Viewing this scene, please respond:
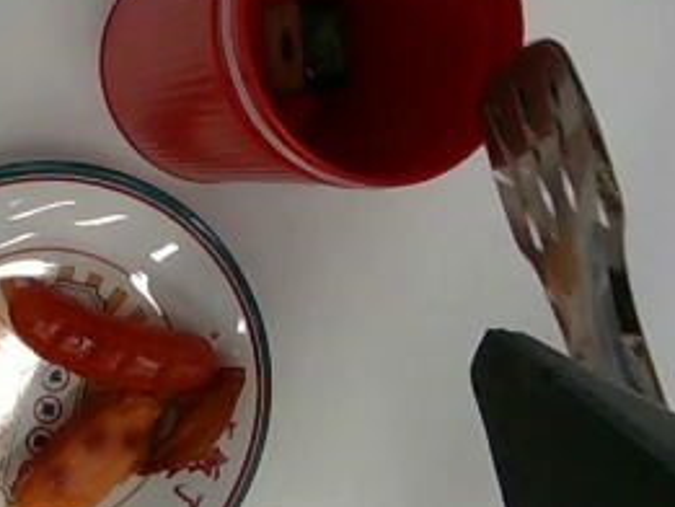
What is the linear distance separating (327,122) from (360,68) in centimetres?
2.7

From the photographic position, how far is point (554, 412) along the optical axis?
0.124 metres

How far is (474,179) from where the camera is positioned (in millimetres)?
526

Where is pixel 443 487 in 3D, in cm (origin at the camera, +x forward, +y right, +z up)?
(53.1, 5.2, -11.9)

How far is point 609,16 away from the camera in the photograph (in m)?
0.561

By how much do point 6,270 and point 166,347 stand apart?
7.5 cm

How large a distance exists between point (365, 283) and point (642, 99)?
19.7 centimetres

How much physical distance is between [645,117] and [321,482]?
10.58 inches

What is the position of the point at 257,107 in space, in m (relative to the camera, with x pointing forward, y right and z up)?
(0.308, -0.025, 0.045)

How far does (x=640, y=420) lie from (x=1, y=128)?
1.157 feet

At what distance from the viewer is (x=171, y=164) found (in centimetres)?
42.5

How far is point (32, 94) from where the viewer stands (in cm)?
41.6

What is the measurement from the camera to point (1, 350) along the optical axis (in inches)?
16.15

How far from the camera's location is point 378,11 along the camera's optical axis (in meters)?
0.412

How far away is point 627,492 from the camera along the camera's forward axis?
4.11 inches

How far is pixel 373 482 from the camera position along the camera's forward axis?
510 mm

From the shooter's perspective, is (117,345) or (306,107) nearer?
(117,345)

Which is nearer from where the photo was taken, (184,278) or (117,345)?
(117,345)

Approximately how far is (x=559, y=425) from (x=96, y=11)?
35.4 centimetres

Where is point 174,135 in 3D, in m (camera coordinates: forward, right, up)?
(0.390, -0.064, 0.046)
